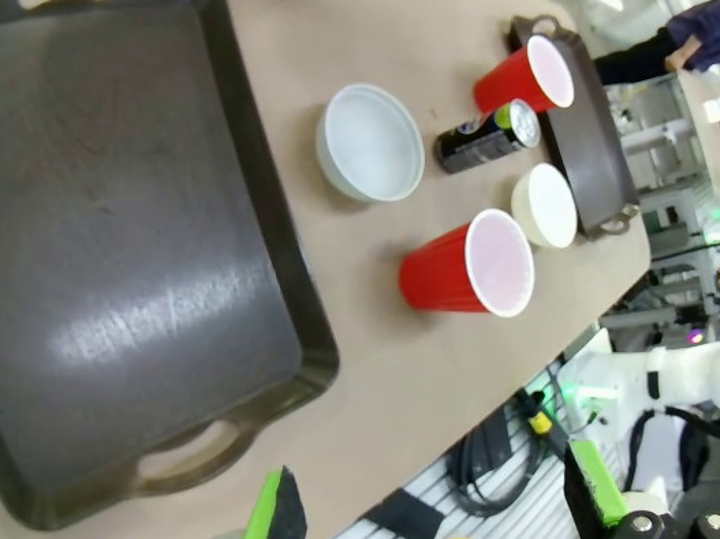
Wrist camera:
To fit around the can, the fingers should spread 5 cm.
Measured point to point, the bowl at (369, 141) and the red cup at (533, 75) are 23 cm apart.
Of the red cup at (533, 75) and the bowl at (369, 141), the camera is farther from the red cup.
